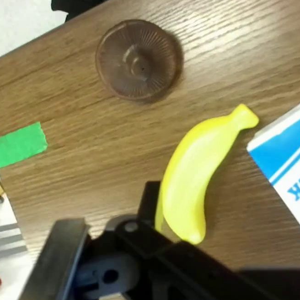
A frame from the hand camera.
depth to the yellow banana near (194, 174) - 20.9cm.
camera range to the surface at (137, 157) - 25.0cm.
the surface at (88, 40) vs the surface at (278, 150) nearer - The surface at (278, 150).
lens-to-surface at (77, 266) distance - 9.9cm.
shallower of the surface at (222, 13) and the surface at (18, 169) - The surface at (222, 13).
the surface at (286, 69) z-depth - 19.6cm.
line length the yellow banana near (194, 174) to the surface at (137, 157) - 5.6cm.
